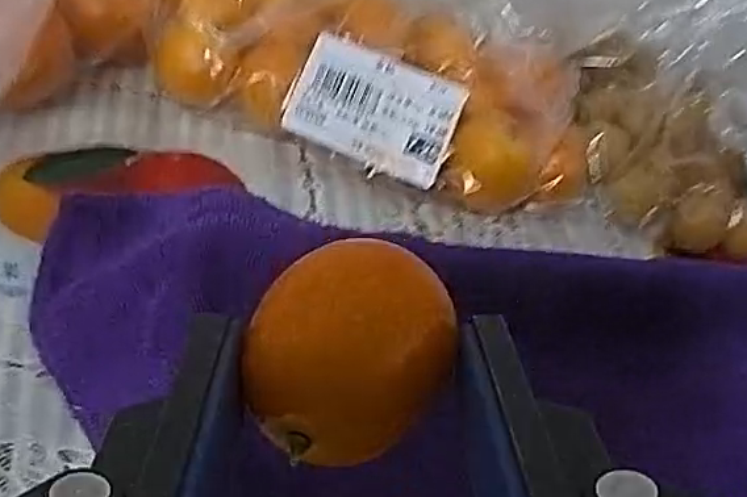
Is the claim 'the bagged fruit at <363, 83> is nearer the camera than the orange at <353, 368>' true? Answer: No
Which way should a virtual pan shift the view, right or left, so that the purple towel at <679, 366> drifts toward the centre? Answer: Right
